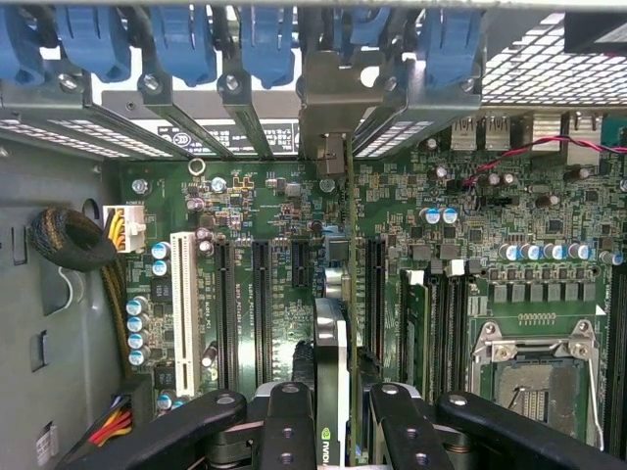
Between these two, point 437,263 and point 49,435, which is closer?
point 49,435

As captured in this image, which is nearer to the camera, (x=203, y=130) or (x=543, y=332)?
(x=203, y=130)

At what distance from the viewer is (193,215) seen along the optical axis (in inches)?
8.17

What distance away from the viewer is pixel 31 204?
0.481 feet

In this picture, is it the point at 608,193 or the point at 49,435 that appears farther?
the point at 608,193

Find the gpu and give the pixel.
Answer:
(331, 343)

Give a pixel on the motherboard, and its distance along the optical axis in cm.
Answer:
(245, 195), 20.8 cm

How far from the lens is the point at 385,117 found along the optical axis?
0.112 meters

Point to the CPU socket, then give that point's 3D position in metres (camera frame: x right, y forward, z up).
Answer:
(534, 377), at (0.129, 0.221, -0.080)

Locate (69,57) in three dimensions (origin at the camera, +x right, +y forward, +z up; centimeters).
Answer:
(-5.5, 8.5, 4.1)

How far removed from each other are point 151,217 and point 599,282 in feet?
0.835

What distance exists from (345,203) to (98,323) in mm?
142

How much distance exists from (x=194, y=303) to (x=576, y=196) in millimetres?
221

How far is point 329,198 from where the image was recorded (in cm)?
21.0

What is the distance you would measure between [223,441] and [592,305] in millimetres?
224

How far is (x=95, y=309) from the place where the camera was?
0.192 m

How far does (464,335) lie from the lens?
21.7cm

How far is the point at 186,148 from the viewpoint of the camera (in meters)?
0.179

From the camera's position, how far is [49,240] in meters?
0.143

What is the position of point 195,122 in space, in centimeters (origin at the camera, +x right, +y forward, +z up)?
(-3.8, 12.5, 3.8)
